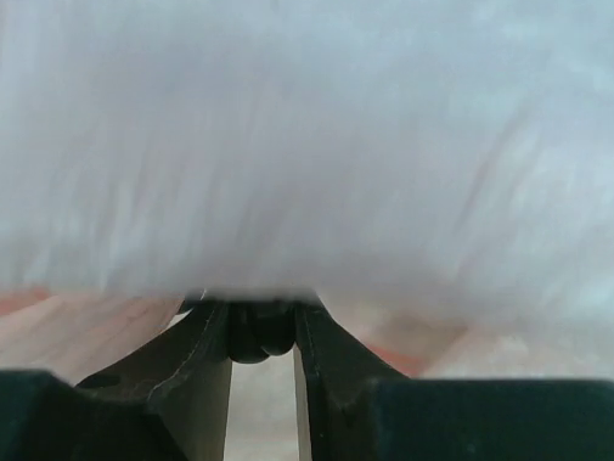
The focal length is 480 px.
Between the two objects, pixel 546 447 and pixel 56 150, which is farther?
pixel 56 150

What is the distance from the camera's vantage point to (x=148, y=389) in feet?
0.222

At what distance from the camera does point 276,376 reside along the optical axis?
0.672ft

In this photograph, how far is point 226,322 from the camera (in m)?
0.122

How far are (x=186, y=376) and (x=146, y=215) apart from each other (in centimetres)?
10.5

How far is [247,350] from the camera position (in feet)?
0.430

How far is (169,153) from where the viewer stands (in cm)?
17.2

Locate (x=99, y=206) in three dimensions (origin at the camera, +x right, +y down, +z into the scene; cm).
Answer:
(-7.6, -0.9, 17.1)

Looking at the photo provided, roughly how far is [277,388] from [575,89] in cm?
20.8

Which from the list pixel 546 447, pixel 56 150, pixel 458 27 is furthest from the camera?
pixel 458 27

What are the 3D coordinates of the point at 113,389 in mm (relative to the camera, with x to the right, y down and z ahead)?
(-28, 23, 66)

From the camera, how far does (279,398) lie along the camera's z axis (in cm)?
20.2

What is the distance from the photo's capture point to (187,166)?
0.172m

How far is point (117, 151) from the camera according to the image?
0.563 feet

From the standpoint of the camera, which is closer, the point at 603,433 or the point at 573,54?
the point at 603,433

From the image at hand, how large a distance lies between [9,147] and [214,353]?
125 millimetres

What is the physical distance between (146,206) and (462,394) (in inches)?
6.10

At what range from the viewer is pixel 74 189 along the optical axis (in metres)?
0.171

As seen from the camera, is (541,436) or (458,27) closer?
(541,436)

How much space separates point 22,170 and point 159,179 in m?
0.052

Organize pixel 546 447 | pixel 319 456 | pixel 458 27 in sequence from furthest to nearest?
pixel 458 27, pixel 319 456, pixel 546 447

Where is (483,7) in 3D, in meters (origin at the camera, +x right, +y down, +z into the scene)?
(0.085, -0.107, 0.232)

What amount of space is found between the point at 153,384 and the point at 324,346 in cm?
3.4
